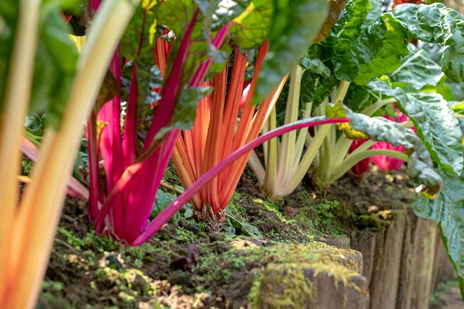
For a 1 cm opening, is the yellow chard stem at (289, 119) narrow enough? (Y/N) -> N
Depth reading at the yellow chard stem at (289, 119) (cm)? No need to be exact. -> 163
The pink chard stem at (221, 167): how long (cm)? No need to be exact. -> 35
